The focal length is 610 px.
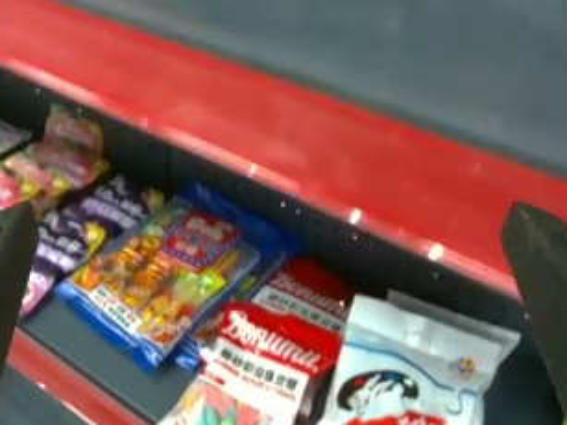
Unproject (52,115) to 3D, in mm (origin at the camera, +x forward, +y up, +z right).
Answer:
(914, 151, -360)

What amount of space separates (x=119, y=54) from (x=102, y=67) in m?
0.01

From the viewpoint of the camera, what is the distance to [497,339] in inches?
25.19

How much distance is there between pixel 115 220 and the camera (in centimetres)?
76.0

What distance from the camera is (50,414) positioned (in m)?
0.99

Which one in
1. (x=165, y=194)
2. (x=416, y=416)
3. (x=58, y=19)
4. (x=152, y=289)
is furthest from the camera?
(x=165, y=194)

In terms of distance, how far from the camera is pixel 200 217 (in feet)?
2.46

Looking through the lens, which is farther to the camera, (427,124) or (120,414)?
(120,414)

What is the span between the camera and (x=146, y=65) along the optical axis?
25.2 cm

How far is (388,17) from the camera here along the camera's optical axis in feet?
0.92

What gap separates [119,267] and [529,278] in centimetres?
60.3

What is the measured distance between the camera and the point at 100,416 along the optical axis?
1.939ft

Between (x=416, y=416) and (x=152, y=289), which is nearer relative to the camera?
(x=416, y=416)

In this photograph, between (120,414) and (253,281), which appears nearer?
(120,414)

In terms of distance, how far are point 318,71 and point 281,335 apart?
1.349ft

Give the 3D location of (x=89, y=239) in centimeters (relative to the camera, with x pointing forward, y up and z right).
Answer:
(73.4, -3.4, -24.4)

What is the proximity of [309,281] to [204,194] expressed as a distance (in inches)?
7.18

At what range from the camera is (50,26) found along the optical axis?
0.904 feet

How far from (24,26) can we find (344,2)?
15.3cm

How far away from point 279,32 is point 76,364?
1.557 ft

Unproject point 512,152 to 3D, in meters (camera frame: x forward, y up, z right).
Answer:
(0.195, 0.018, 0.070)

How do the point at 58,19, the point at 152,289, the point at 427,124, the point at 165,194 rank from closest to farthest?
the point at 427,124 → the point at 58,19 → the point at 152,289 → the point at 165,194

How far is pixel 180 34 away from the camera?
0.25 meters
